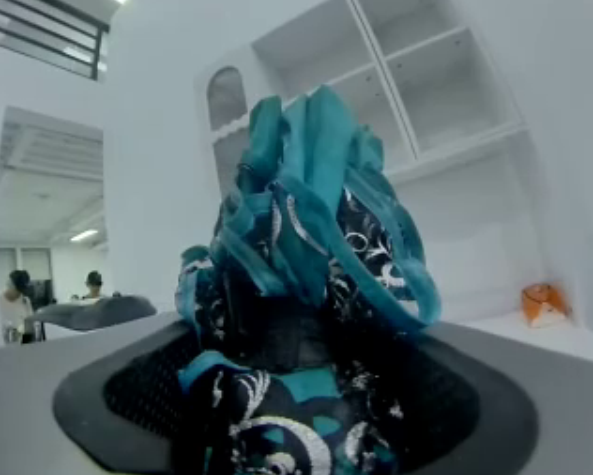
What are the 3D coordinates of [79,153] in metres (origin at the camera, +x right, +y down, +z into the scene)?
(-2.051, -0.702, 2.192)

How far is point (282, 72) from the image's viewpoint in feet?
3.59

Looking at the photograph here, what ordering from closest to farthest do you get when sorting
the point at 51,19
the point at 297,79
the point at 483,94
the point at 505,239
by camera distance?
the point at 483,94
the point at 505,239
the point at 297,79
the point at 51,19

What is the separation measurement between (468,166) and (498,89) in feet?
0.96

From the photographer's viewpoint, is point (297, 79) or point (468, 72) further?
point (297, 79)

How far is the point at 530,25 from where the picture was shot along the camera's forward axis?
1.969ft

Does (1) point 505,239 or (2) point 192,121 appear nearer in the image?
(1) point 505,239

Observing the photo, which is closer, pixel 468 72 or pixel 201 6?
pixel 468 72

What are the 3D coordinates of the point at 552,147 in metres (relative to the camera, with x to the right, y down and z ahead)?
(0.718, -0.211, 0.607)

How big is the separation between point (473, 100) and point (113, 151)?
7.408 ft

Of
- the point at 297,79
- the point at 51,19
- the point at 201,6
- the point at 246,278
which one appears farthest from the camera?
the point at 51,19

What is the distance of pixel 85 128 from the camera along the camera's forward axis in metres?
1.84

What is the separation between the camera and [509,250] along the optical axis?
0.81 meters

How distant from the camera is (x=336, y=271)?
0.09 metres

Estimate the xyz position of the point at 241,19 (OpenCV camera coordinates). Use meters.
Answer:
(-0.294, -1.121, 1.181)

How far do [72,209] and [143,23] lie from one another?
393.1 centimetres

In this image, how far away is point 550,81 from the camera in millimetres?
610

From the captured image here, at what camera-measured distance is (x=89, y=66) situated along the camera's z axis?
201.1 cm

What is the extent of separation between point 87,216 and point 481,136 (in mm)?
5897

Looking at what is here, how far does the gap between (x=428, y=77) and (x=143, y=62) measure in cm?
192.1

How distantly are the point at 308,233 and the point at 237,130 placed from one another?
959mm

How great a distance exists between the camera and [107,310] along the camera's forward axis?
1145mm

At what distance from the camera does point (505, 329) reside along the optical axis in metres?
0.72
